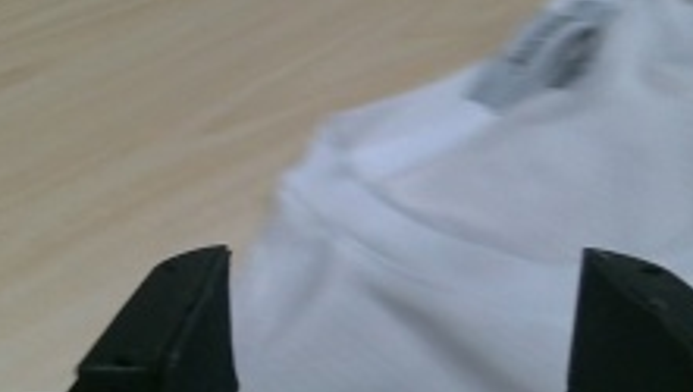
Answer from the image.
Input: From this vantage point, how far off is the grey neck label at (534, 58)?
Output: About 22.8 centimeters from the camera.
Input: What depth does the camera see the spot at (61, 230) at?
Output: Its depth is about 19.5 centimeters.
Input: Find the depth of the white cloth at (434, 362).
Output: I'd say 16.8 centimeters.
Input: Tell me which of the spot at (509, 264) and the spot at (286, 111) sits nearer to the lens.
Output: The spot at (509, 264) is nearer the lens.
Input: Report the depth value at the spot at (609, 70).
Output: I'd estimate 22.4 centimeters.
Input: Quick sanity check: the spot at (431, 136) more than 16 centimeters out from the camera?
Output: Yes.
